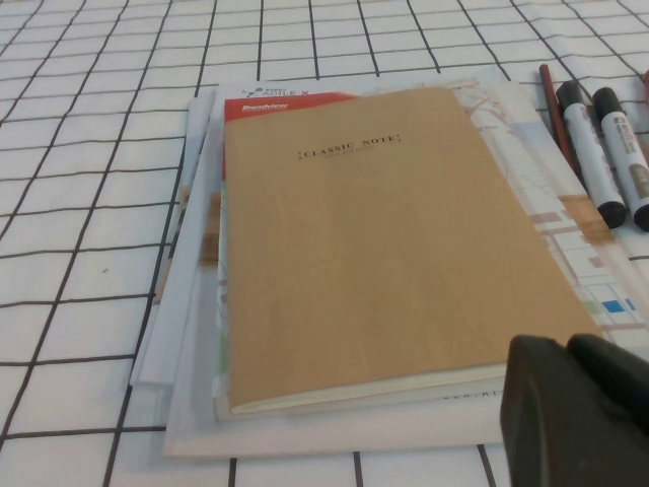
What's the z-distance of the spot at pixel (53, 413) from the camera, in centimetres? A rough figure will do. Approx. 26 cm.
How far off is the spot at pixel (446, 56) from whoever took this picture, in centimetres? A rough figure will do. Approx. 51 cm.
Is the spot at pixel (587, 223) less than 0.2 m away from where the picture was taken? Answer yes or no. No.
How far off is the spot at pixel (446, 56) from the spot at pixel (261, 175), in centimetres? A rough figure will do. Approx. 25 cm.
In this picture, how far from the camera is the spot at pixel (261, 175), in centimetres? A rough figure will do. Approx. 33 cm.
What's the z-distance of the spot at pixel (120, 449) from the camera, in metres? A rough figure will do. Approx. 0.25 m.
